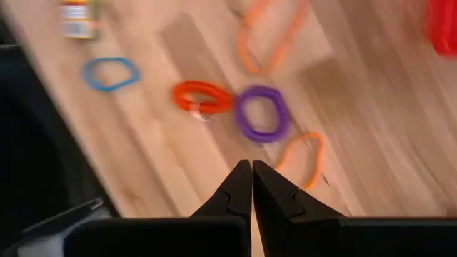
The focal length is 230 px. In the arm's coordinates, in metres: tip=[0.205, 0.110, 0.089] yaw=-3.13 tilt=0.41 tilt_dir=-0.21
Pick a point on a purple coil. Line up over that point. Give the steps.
Purple coil: at (258, 91)
Going straight down, the gripper lands at: (291, 121)
Error right in the picture: about -0.031 m
Error up in the picture: about 0.024 m
Picture right, in the arm's axes = (cos(yaw), sin(yaw)) = (cos(-3.13), sin(-3.13)) = (-1.000, -0.012)
Picture up, in the arm's axes = (-sin(yaw), cos(yaw)) = (0.012, -1.000)
Move = error right * picture right + error up * picture up = -0.031 * (-1.000, -0.012) + 0.024 * (0.012, -1.000) = (0.031, -0.024) m
Goal = tip + move = (0.205, 0.110) + (0.031, -0.024) = (0.236, 0.086) m
Length of the move = sqrt(0.031^2 + (-0.024)^2) = 0.039 m
Lined up before the move (within 0.02 m)? 0.039 >= 0.02, so no
